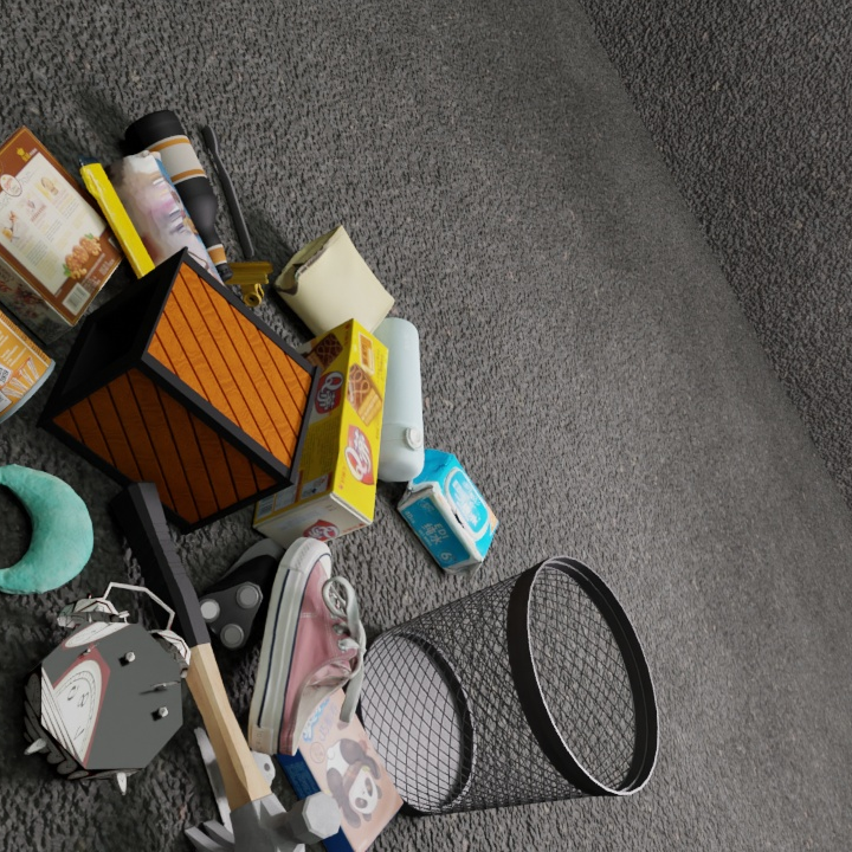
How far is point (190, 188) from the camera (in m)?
1.093
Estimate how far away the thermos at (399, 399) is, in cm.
126.6
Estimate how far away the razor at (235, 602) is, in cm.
98.8
